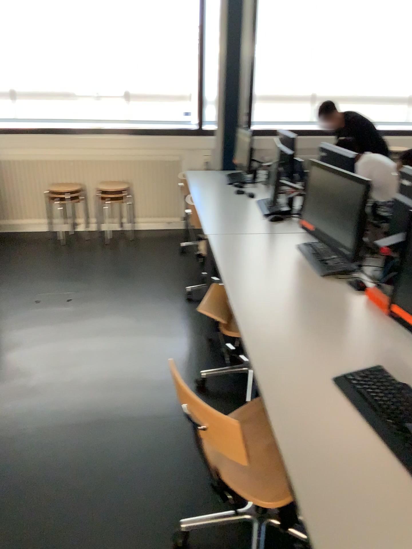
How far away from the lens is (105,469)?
200 cm

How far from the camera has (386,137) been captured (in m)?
4.31

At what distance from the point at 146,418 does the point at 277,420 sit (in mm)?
1189

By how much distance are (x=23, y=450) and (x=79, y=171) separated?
3.40m

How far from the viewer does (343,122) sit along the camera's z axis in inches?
168

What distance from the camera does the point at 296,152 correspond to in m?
4.56

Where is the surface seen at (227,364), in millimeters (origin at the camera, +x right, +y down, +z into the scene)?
(136, 585, 2777)

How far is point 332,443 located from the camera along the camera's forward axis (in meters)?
1.18

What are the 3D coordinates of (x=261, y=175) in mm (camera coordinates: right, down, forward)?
(535, -875, 4309)

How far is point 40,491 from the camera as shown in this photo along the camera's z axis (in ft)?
6.20

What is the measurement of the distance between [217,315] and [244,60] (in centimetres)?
312

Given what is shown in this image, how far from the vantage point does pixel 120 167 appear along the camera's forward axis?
4988 mm

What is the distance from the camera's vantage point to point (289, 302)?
194 centimetres

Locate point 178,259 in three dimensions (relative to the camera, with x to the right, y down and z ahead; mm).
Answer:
(-261, -87, 4402)

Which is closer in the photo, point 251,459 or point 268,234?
point 251,459

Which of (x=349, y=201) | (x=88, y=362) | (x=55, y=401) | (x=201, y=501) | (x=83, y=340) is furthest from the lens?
(x=83, y=340)

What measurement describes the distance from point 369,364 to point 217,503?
877 millimetres

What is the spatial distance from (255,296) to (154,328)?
1.35 m

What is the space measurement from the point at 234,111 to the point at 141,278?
6.70ft

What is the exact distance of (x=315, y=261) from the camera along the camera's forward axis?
2.38 meters

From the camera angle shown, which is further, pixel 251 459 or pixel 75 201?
pixel 75 201

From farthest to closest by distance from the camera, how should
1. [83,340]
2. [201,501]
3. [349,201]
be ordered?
1. [83,340]
2. [349,201]
3. [201,501]

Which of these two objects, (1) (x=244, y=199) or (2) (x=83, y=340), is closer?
(2) (x=83, y=340)
